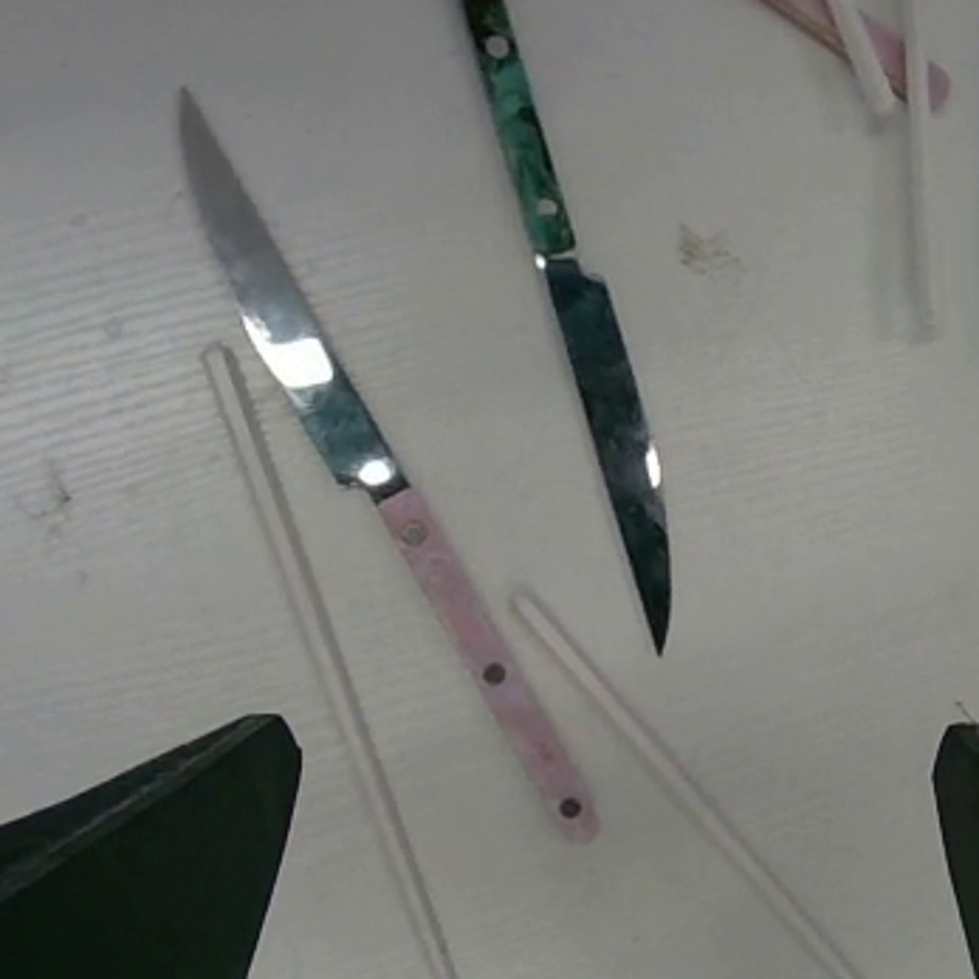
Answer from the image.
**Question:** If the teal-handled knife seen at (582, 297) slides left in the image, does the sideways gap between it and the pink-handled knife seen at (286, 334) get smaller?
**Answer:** yes

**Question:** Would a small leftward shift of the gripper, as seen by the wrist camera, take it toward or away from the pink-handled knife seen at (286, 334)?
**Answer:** toward

